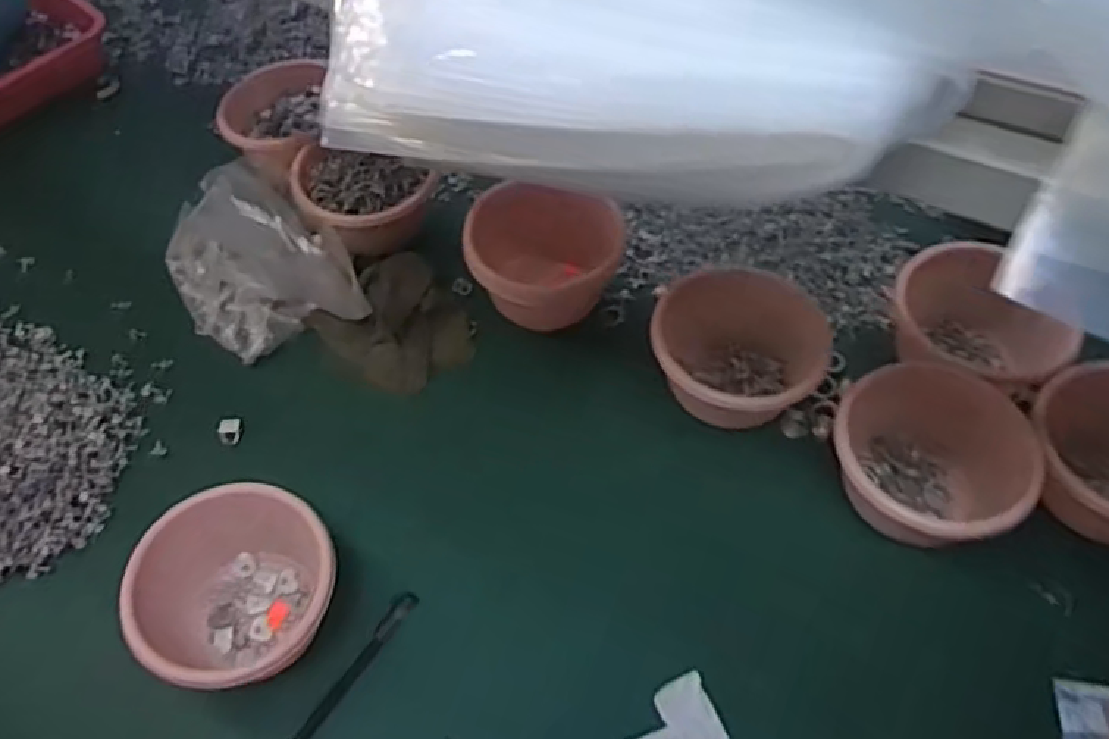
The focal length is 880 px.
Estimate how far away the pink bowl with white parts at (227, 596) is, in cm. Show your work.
Endpoints: (119, 586), (335, 586)
Real size ≈ 16.3 cm
Size in pixels = 335 - 119 = 216 px
Distance = focal length * real size / size in pixels = 880 * 16.3 / 216 = 66.4 cm
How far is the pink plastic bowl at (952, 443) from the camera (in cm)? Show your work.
Endpoints: (834, 454), (1044, 455)
Real size ≈ 17.2 cm
Size in pixels = sqrt((1044 - 834)^2 + (455 - 454)^2) = 210 px
Distance = focal length * real size / size in pixels = 880 * 17.2 / 210 = 72.1 cm
